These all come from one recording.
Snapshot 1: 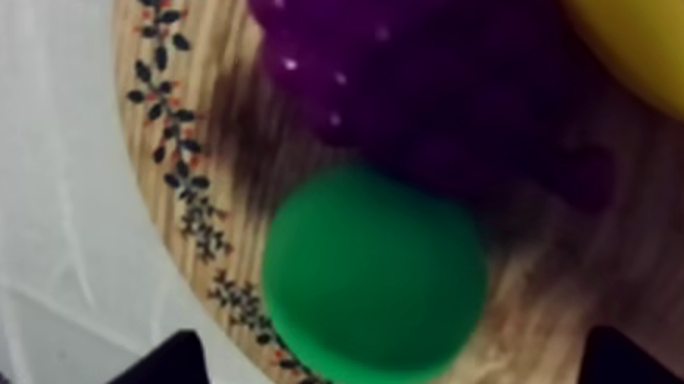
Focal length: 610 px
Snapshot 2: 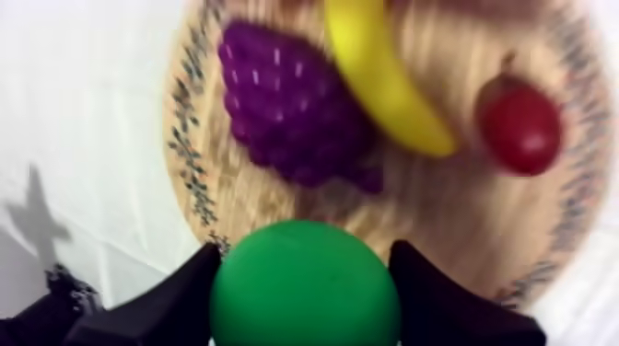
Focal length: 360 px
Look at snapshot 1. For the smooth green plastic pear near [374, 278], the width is 6.1 cm.
